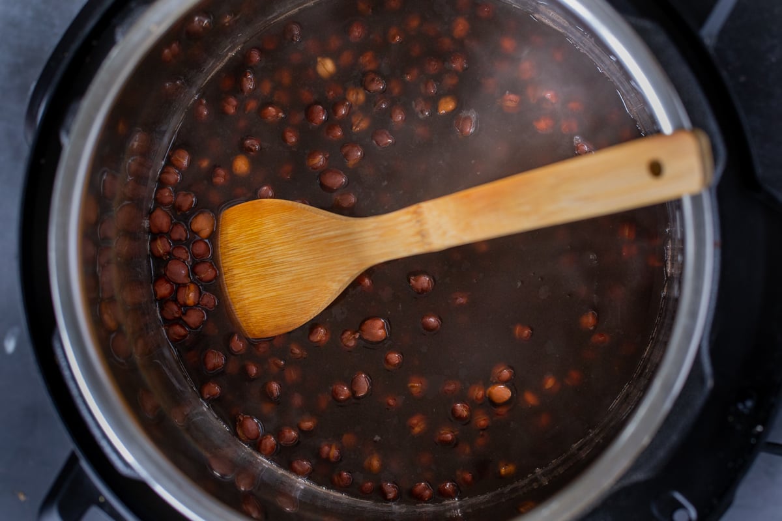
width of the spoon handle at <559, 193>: 0.021 meters
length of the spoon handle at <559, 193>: 0.121 meters
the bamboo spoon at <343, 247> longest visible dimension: 0.203 meters
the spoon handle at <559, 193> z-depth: 0.301 meters
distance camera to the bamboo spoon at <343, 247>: 0.364 meters
